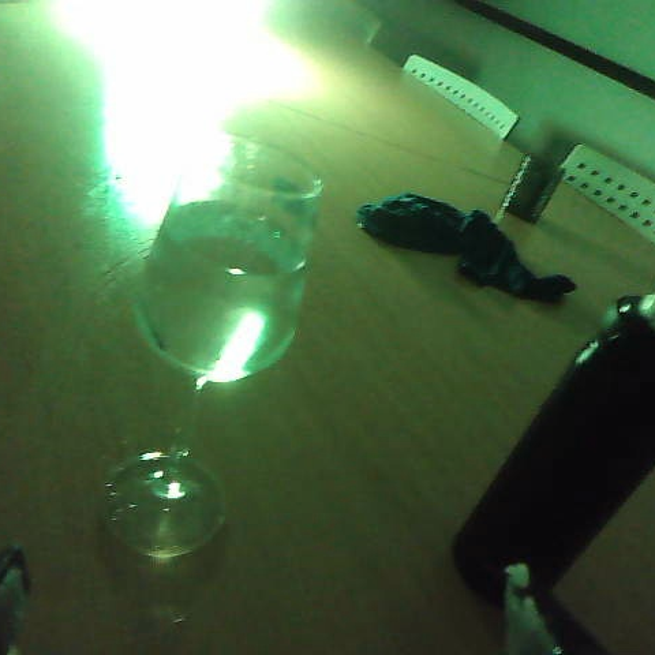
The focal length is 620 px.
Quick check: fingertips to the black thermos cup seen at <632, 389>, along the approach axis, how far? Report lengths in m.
0.186 m.

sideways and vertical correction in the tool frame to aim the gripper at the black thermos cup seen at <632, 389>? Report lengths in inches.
6.2 in right and 3.6 in down.

